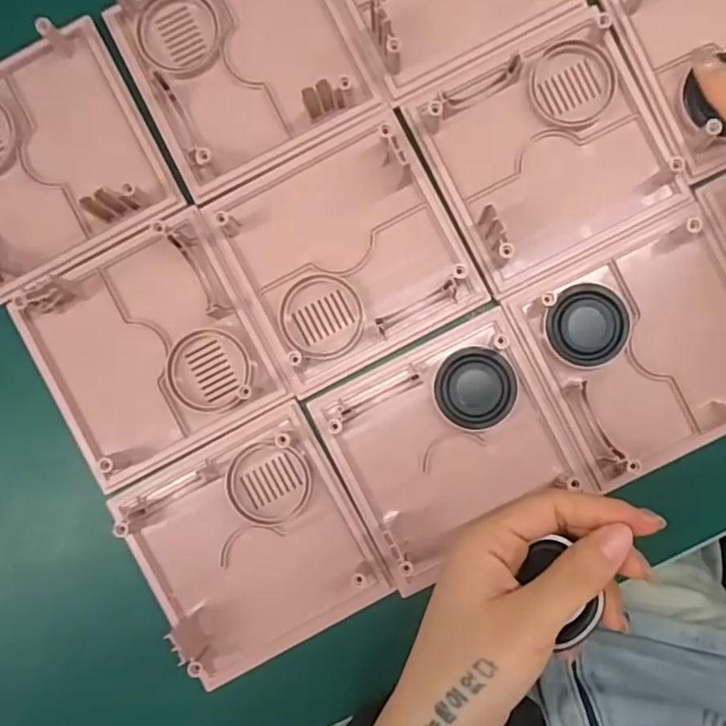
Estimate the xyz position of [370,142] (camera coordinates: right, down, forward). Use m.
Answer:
(0.005, -0.108, 0.309)

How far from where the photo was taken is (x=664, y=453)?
0.290 meters

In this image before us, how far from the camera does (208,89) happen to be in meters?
0.319

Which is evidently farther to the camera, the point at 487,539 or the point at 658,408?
the point at 658,408

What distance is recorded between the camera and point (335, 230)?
0.310 meters

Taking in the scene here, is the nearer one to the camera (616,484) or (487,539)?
(487,539)

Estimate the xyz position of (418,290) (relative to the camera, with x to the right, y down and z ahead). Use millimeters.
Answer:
(28, -35, 302)

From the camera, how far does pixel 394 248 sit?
0.307 m

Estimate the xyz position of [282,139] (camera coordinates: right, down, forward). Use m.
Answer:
(-0.039, -0.110, 0.316)

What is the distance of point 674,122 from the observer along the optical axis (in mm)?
296

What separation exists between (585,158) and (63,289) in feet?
0.860

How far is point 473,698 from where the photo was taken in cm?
22.9

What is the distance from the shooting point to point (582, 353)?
294 millimetres

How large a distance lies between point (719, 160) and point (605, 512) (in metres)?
0.181

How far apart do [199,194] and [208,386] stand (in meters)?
0.096

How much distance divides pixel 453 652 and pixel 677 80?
28.4 centimetres

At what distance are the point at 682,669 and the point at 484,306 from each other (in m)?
0.280

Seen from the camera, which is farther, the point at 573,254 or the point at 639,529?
the point at 573,254

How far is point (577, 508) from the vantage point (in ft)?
0.826

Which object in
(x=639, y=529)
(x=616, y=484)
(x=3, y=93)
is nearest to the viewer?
(x=639, y=529)

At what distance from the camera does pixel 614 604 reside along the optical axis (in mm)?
240

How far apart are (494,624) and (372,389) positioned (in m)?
0.124

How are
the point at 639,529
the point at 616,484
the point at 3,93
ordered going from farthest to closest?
the point at 3,93 → the point at 616,484 → the point at 639,529
